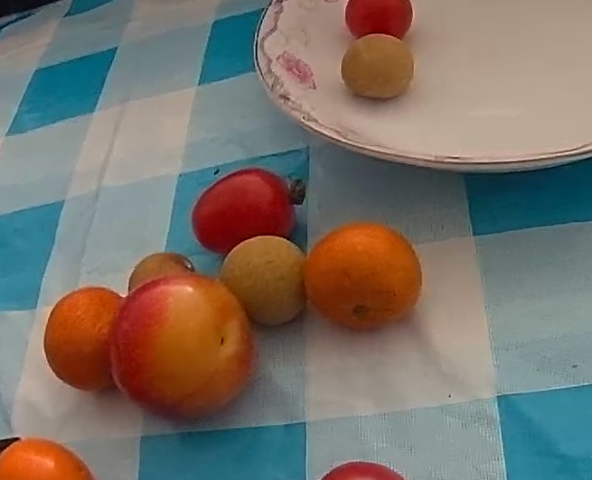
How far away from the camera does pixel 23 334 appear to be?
237 millimetres

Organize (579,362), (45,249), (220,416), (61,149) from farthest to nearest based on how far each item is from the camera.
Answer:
(61,149)
(45,249)
(220,416)
(579,362)

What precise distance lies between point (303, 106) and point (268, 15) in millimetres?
57

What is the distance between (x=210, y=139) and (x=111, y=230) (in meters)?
0.054

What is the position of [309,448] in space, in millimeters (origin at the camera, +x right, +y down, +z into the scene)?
(3, 57, 180)

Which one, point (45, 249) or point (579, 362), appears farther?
point (45, 249)

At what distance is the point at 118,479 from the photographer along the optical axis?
0.626ft

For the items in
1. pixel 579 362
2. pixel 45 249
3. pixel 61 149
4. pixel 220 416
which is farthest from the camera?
pixel 61 149

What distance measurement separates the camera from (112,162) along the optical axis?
11.05 inches

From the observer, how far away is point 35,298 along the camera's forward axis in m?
0.246

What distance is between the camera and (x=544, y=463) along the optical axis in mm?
156

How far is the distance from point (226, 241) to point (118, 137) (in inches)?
4.10

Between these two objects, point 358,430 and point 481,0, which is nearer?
point 358,430

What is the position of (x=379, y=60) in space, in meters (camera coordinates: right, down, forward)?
(0.028, -0.064, 0.232)

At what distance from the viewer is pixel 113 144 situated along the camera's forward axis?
28.8cm

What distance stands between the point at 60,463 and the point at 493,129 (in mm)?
172

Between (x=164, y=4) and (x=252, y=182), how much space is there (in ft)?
0.636

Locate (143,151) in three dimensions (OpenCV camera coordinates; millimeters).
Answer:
(-64, -38, 279)

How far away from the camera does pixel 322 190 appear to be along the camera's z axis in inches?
9.28

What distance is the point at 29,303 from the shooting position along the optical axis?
245 millimetres

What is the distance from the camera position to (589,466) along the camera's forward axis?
15.2 centimetres

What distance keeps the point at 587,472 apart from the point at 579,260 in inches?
2.58

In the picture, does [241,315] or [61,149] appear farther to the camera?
[61,149]
